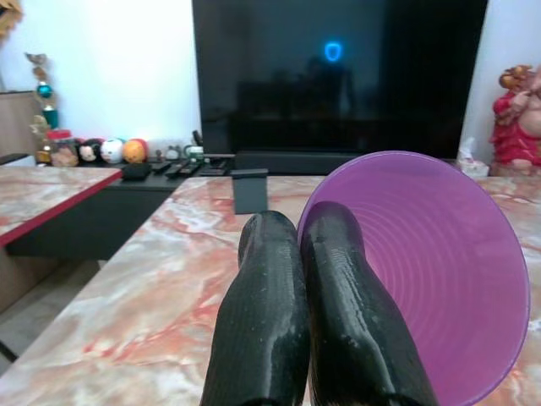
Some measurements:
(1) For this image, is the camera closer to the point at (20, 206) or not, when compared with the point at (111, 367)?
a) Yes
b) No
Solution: b
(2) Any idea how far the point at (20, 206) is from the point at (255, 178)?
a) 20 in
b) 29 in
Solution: a
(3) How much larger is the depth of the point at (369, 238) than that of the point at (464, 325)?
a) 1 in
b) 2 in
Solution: a
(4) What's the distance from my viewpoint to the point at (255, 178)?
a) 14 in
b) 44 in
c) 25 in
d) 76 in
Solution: c
